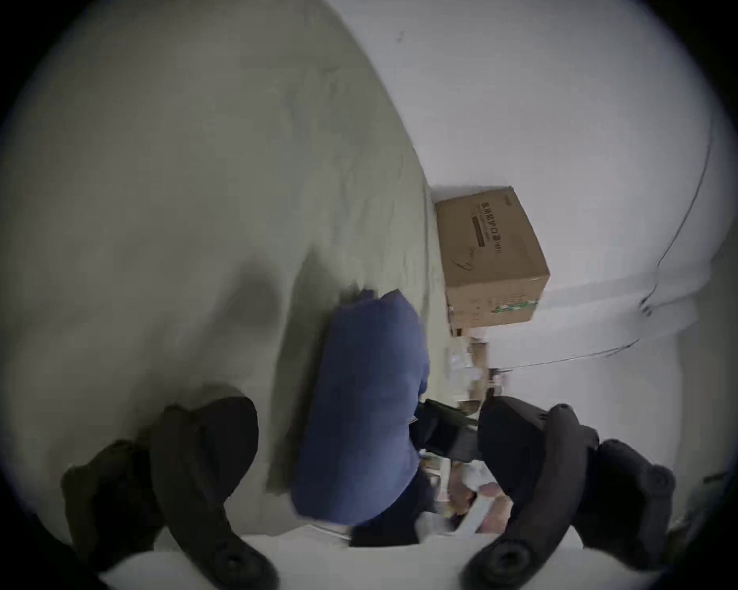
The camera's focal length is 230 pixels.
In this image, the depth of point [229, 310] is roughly 9.0 centimeters.
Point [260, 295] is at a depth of 10.8 centimeters.
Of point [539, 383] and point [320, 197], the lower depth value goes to point [320, 197].
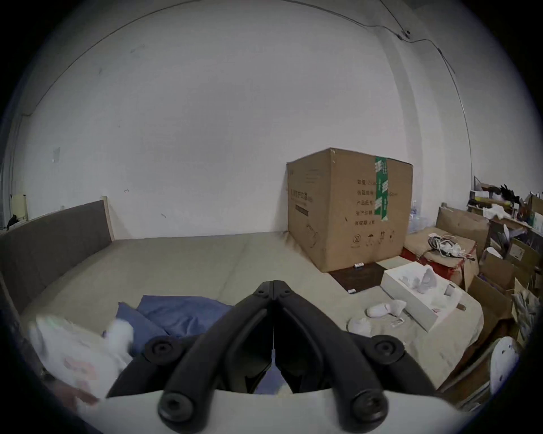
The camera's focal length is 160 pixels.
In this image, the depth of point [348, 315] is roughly 38.4 centimeters.
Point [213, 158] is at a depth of 101.5 centimeters.
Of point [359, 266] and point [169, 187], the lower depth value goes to point [359, 266].
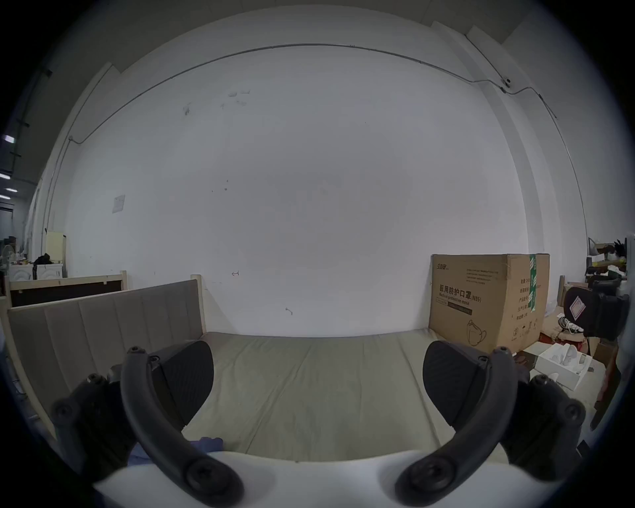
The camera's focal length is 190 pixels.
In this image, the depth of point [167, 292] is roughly 73.5 centimeters.
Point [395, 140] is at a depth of 111.2 centimeters.
